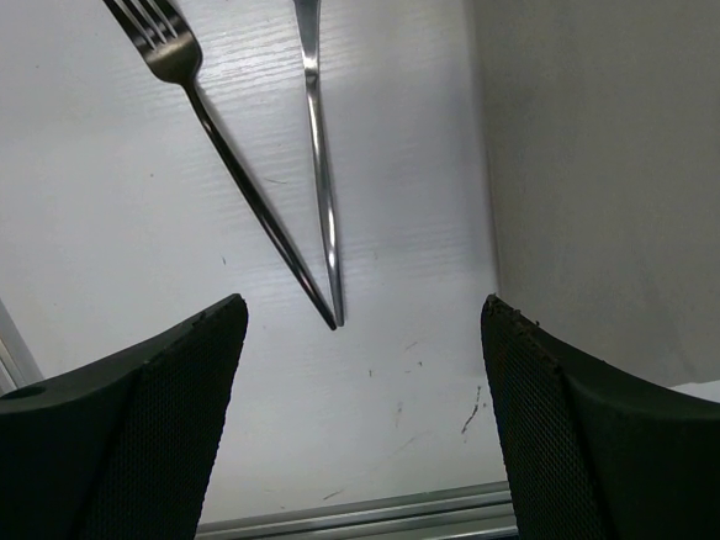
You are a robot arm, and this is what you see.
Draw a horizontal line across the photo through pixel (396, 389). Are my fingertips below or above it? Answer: In the photo, the fingertips are above pixel (396, 389).
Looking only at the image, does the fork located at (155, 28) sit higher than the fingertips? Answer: Yes.
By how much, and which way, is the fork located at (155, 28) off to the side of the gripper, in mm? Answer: Around 99 mm left.
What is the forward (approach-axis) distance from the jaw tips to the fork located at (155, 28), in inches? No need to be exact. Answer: 5 in from the fingertips.
